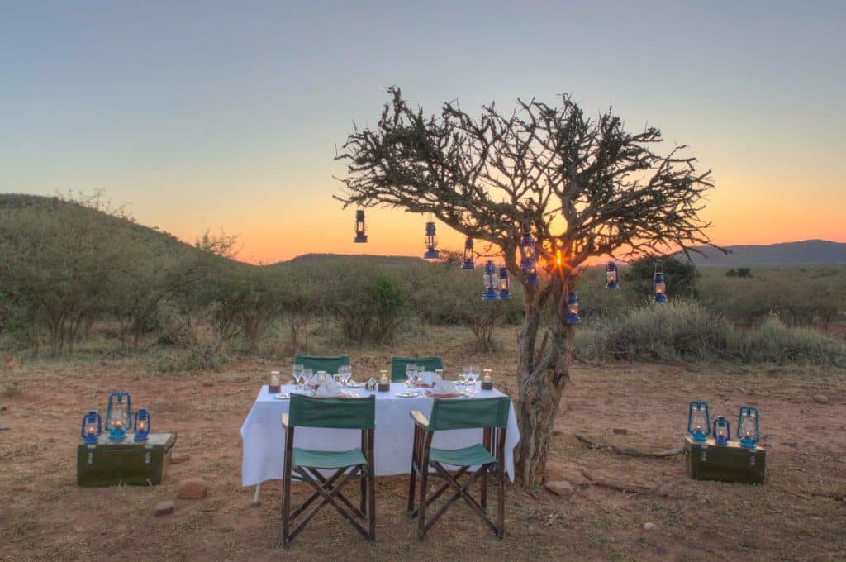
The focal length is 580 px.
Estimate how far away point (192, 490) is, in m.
4.645
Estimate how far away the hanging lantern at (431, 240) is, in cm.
523.8
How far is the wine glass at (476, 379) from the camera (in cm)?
531.6
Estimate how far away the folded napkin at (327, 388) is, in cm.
469.1
